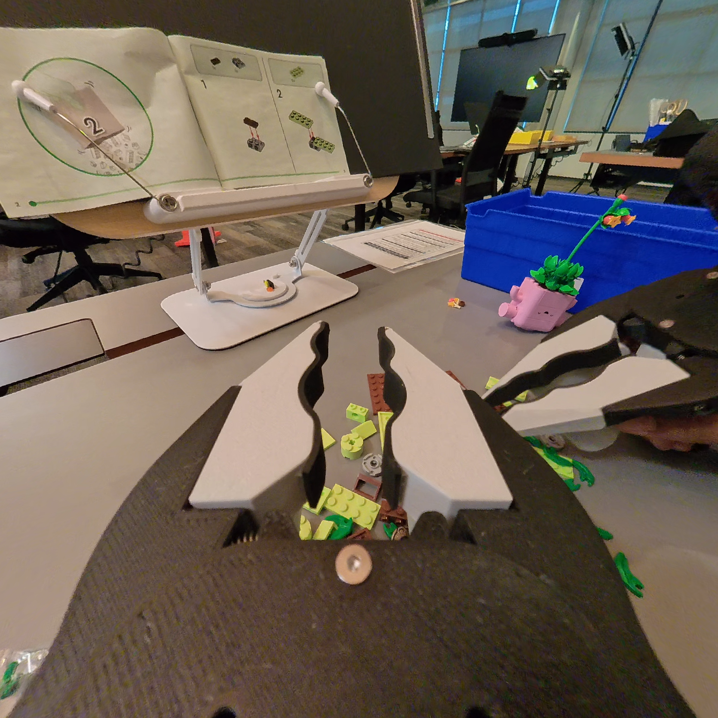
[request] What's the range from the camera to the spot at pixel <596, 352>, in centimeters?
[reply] 18.6 cm
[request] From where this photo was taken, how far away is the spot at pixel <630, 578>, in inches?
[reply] 6.1 in
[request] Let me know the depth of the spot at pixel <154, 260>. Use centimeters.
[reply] 236.0 cm
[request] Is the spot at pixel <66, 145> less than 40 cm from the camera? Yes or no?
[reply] Yes
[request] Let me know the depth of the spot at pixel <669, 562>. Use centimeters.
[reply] 16.3 cm
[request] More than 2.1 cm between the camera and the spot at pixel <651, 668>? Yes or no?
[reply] Yes
